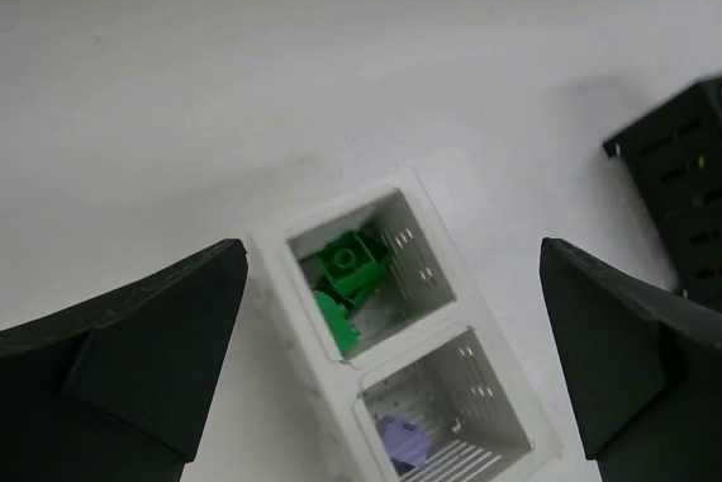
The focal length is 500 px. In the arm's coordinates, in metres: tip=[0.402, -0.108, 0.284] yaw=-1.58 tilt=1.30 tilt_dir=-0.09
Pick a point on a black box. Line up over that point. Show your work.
Black box: at (709, 182)
Spot straight below the gripper: (310, 345)
Error right in the image: about 0.320 m
Error up in the image: about 0.131 m
Image right, in the arm's axes = (cos(yaw), sin(yaw)) = (cos(-1.58), sin(-1.58)) = (-0.009, -1.000)
Image up, in the arm's axes = (-sin(yaw), cos(yaw)) = (1.000, -0.009)
Move = error right * image right + error up * image up = 0.320 * (-0.009, -1.000) + 0.131 * (1.000, -0.009) = (0.128, -0.321) m
New position = tip + move = (0.402, -0.108) + (0.128, -0.321) = (0.530, -0.429) m
Length of the move = sqrt(0.128^2 + (-0.321)^2) = 0.346 m
Lined up before the move (within 0.02 m)? 0.346 >= 0.02, so no
